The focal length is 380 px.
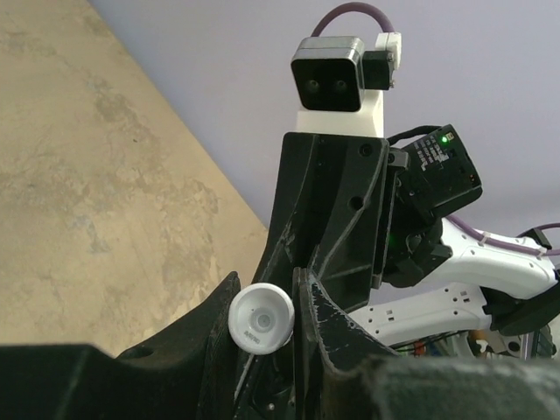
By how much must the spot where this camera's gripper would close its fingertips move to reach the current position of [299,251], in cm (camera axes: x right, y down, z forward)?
(1.4, -0.1, 7.3)

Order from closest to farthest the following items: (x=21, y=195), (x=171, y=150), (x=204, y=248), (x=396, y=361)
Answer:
(x=396, y=361) < (x=21, y=195) < (x=204, y=248) < (x=171, y=150)

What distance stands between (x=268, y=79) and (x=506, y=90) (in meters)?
0.421

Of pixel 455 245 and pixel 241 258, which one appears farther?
pixel 241 258

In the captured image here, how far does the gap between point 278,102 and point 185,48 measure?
0.210m

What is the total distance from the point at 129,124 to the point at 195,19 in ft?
0.811

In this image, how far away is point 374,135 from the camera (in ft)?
0.789

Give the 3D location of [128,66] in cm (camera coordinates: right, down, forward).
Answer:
(-28.1, -26.7, 70.6)

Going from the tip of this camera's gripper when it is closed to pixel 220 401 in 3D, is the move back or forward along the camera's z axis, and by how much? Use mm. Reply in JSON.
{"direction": "back", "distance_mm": 78}

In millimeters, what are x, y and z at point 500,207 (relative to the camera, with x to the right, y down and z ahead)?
(427, -4, 706)

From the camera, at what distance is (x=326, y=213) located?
9.14 inches

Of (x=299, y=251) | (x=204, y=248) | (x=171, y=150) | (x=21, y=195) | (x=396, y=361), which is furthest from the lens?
(x=171, y=150)

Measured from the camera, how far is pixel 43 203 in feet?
1.450

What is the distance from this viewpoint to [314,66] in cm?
22.8

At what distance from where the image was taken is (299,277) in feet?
0.423

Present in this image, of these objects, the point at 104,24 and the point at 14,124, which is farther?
the point at 104,24

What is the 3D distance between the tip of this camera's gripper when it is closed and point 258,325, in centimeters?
4.0

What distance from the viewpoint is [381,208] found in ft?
0.730

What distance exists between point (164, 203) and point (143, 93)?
0.238 m

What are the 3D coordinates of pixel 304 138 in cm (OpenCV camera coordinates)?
(1.6, -4.5, 23.5)

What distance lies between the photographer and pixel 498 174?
2.239 ft

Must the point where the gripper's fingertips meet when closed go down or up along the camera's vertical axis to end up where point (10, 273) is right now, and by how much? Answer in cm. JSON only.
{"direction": "down", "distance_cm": 3.7}

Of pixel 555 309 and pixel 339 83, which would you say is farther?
pixel 555 309

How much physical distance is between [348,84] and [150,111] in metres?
0.547

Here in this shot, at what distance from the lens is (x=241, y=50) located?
711 mm

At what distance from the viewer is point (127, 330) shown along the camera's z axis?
17.65 inches

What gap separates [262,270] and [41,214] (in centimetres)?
35.5
